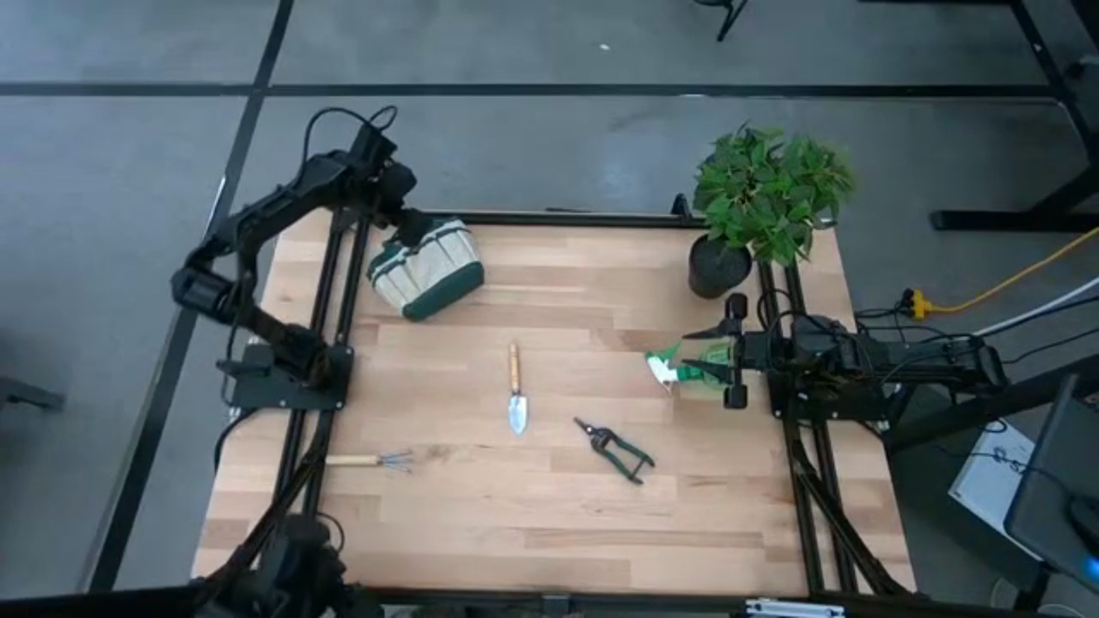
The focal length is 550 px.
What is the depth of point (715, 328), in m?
0.900
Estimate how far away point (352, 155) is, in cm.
87.8
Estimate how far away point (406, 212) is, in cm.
98.4
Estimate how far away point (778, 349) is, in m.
0.867
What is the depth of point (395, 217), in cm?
97.9
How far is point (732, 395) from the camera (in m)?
0.859
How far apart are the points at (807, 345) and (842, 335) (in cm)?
5.2
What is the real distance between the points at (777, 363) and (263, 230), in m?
0.772
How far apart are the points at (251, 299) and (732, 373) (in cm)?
72.2
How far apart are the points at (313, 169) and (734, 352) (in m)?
0.717
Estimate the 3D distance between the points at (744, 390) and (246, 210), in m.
0.766
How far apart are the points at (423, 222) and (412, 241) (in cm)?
3.7
